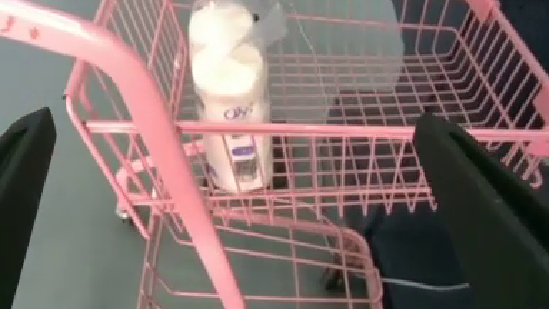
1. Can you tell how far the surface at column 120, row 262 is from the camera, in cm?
Its depth is about 109.3 centimeters.
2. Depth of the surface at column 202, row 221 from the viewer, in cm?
Roughly 47.2 centimeters from the viewpoint.
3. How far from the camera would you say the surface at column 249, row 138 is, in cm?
Looks like 51.0 centimeters.
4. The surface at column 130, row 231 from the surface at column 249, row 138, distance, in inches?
About 29.4 inches apart.
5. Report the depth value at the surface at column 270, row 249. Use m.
Its depth is about 1.173 meters.
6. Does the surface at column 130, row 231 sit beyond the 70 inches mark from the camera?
No.
